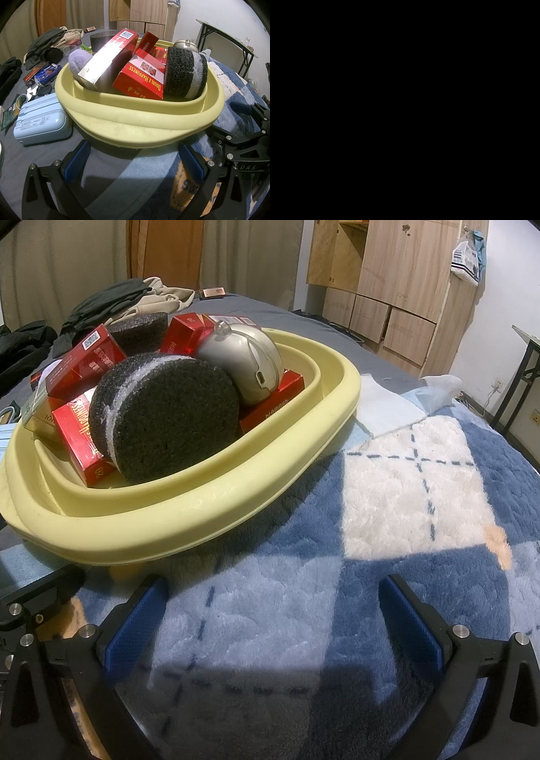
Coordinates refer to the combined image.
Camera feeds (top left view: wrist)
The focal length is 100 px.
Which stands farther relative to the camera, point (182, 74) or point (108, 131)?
point (182, 74)

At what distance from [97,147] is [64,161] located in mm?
44

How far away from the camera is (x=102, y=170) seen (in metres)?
0.09

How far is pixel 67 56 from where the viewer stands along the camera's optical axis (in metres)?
0.25

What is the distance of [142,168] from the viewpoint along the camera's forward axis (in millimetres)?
95

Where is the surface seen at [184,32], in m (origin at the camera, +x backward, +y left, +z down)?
(-1.348, -0.973, -1.479)

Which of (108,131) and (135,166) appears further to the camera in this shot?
(135,166)

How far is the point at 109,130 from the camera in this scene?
0.226 feet

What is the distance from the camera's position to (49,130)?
0.09 meters

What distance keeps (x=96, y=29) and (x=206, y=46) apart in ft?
6.18

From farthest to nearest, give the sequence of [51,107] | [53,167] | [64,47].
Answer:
[64,47] → [51,107] → [53,167]

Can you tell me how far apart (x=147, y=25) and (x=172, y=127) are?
6.465 feet

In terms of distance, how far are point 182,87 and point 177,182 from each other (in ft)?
0.33

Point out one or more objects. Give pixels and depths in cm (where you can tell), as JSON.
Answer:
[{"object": "silver metal flask", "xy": [185, 45], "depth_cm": 12.2}, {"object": "blue wrapper", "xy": [47, 74], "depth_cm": 16.7}, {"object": "light blue case", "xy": [40, 120]}, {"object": "lilac plush", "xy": [77, 63]}, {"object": "folding table", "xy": [228, 37]}, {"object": "black roll", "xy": [54, 55], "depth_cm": 20.2}]

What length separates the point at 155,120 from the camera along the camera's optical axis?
0.225ft

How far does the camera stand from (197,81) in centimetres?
9.1

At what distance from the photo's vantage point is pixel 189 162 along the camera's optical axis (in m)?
0.08

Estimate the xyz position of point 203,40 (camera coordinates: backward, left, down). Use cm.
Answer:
(-119.1, -124.8, -125.4)
